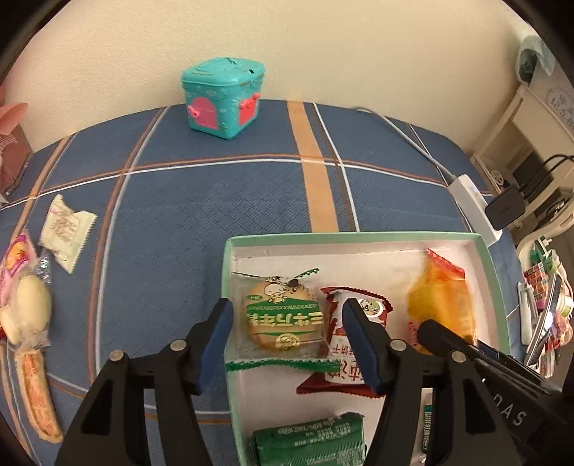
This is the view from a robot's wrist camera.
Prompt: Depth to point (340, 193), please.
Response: Roughly 21.5 centimeters from the viewpoint.

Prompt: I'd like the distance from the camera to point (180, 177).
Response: Looks like 19.8 centimeters.

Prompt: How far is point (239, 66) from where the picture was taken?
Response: That's 17.6 centimeters.

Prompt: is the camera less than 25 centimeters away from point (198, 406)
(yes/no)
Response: yes

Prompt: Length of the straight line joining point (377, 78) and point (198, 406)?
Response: 47.4 centimeters or so.

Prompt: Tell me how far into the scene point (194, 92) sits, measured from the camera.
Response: That's 18.2 centimeters.

